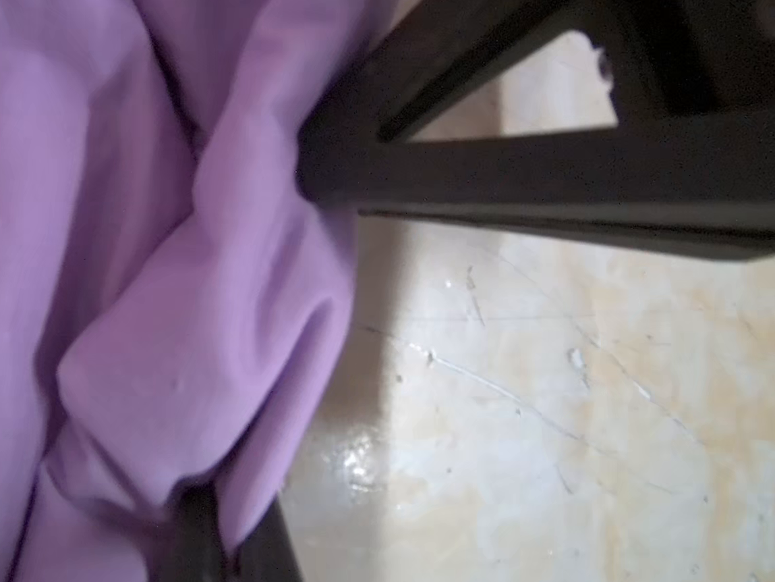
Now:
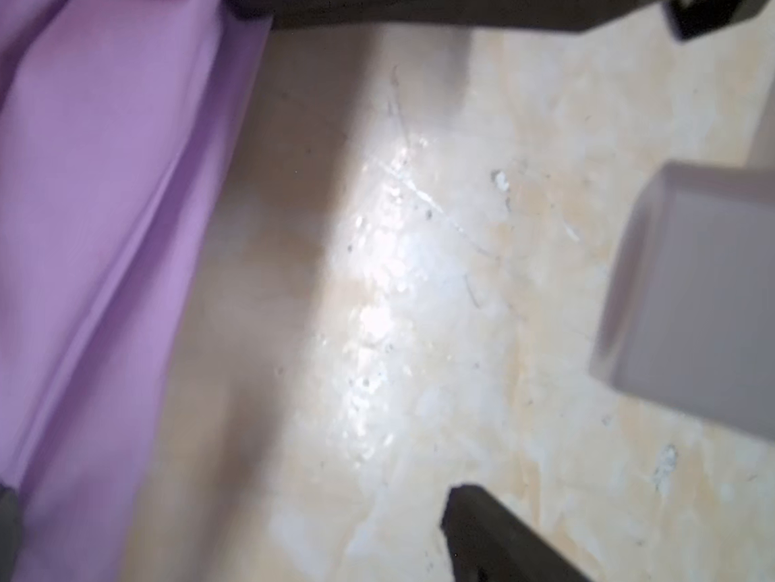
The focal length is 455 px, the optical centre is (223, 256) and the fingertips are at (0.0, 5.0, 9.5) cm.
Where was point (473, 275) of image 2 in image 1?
[563, 461]
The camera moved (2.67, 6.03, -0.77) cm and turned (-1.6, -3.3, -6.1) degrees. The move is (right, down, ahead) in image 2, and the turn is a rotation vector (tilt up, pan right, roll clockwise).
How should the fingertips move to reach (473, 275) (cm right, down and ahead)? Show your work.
In image 1: (563, 461)
Lens distortion: small
Without the rotation = (563, 461) rotated by (1.6, 3.3, 6.1) degrees = (576, 492)
Disparity in y = 492 − 275 = 217 px
Pixels from centre = 492 − 256 = 236 px
Depth = (focal length × move down − pixels from centre × move ahead) / disparity = (455 × 6.03 − 236 × (-0.77)) / 217 = (2743.65 − (-181.72)) / 217 = 2925.37 / 217 = 13.5 cm
Right of the camera = (x − centre x) × depth / focal length = (473 − 223) × 13.5 / 455 = 7.4 cm
Down from the camera = (y − centre y) × depth / focal length = (275 − 256) × 13.5 / 455 = 0.6 cm
From the fingertips = (right, down, depth) − fingertips = (7.4, 0.6, 13.5) − (0.0, 5.0, 9.5) = (7.4, -4.4, 4.0) cm
Between the fingers? no
